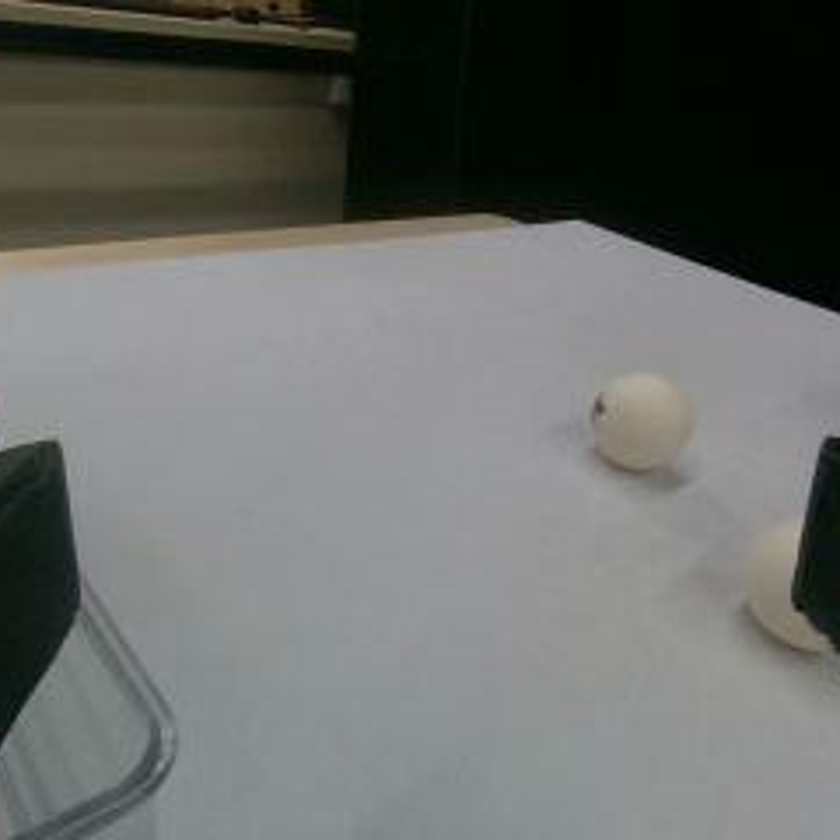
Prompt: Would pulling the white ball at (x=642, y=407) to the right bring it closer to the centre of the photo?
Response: no

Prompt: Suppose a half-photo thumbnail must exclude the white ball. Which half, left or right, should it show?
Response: left

